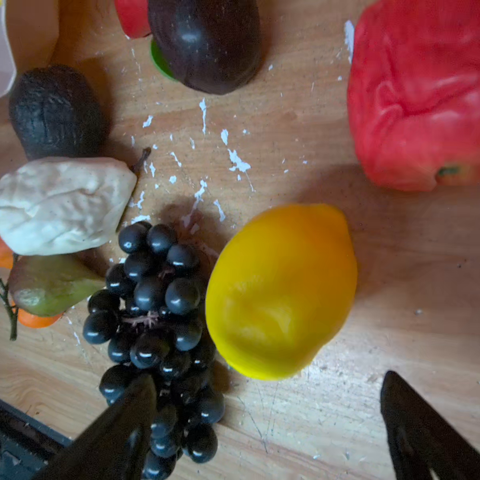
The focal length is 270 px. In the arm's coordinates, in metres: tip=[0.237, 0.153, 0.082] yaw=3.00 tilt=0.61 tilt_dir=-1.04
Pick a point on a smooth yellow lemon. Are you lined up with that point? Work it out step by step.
Smooth yellow lemon: at (281, 291)
Where the gripper would land if it went straight down: (289, 364)
Error right in the picture ≈ -0.001 m
Error up in the picture ≈ 0.029 m
Picture right, in the arm's axes = (cos(yaw), sin(yaw)) = (cos(3.00), sin(3.00)) = (-0.990, 0.141)
Picture up, in the arm's axes = (-sin(yaw), cos(yaw)) = (-0.141, -0.990)
Move = error right · picture right + error up · picture up = -0.001 · (-0.990, 0.141) + 0.029 · (-0.141, -0.990) = (-0.003, -0.029) m
New position = tip + move = (0.237, 0.153) + (-0.003, -0.029) = (0.234, 0.124) m
Length of the move = √((-0.003)² + (-0.029)²) = 0.029 m
Lined up (within 0.02 m)? 0.029 ≥ 0.02, so no
